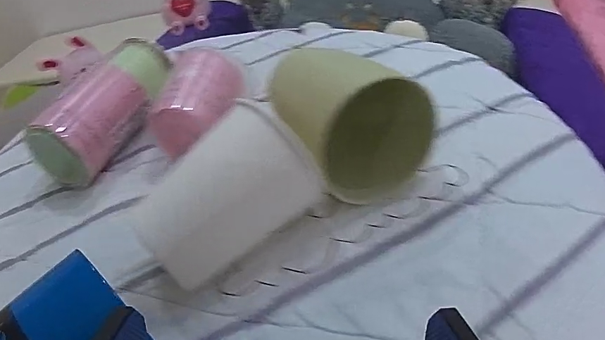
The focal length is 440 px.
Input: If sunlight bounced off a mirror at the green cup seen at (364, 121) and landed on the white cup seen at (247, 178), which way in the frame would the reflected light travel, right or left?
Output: left
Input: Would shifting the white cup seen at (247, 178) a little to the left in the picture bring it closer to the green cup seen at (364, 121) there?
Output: no
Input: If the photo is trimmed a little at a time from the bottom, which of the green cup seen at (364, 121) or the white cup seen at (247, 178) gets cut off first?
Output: the white cup
